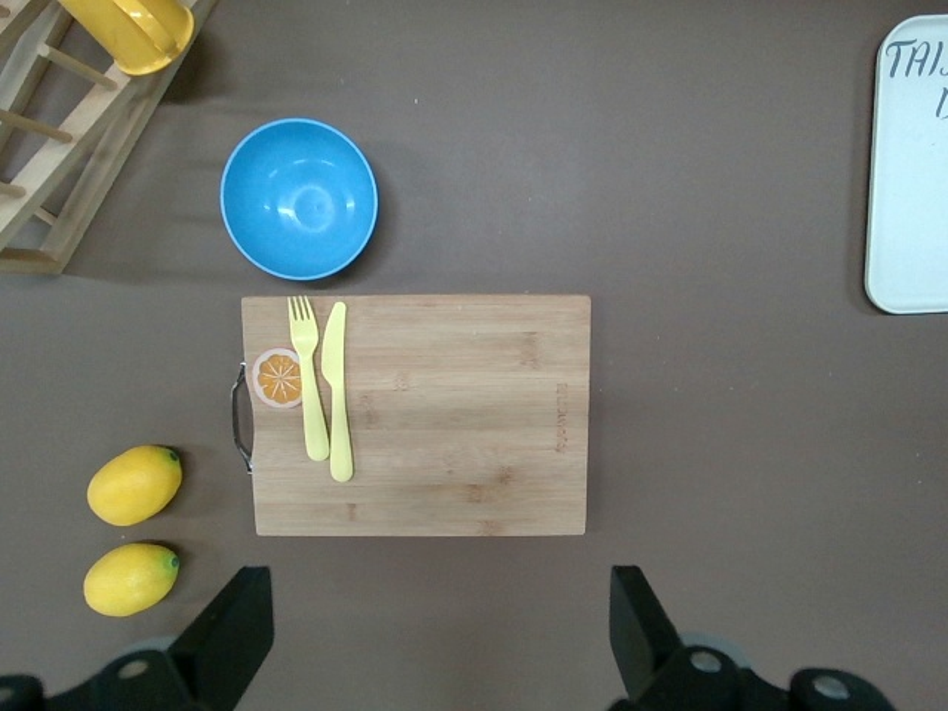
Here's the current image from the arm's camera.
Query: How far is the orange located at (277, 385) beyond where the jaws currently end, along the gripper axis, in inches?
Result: Approx. 15 inches
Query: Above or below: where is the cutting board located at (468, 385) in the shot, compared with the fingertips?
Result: Above
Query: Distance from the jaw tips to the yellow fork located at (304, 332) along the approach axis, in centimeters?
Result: Approx. 38 centimeters
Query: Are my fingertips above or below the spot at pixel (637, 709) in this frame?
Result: Above
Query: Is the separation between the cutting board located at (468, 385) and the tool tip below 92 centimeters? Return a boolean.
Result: True
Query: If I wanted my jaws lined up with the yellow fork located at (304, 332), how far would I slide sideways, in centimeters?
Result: Left by 15 centimeters
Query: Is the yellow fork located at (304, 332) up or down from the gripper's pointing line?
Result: Up
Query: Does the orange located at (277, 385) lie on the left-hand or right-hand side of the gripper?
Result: Left
